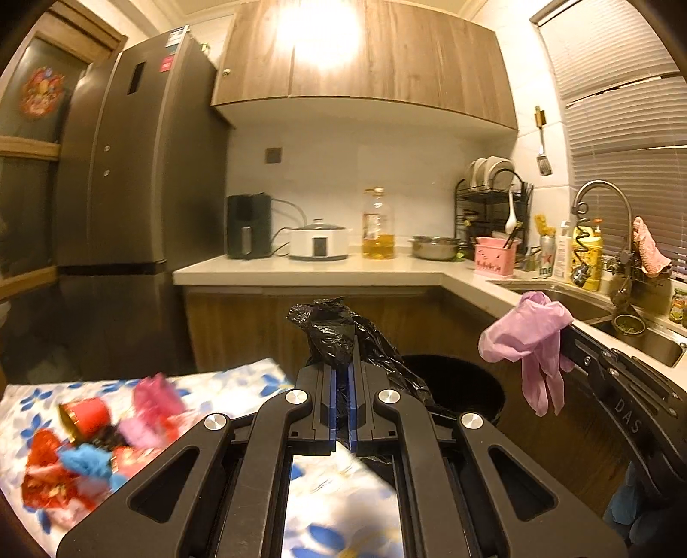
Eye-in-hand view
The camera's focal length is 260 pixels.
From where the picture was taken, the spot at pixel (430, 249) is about 47.9 inches away.
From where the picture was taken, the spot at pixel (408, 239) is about 56.1 inches away.
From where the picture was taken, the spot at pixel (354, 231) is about 54.9 inches away.
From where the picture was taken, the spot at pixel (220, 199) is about 48.7 inches away.
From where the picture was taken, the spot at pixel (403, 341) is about 37.5 inches away.
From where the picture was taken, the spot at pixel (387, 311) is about 36.4 inches away.
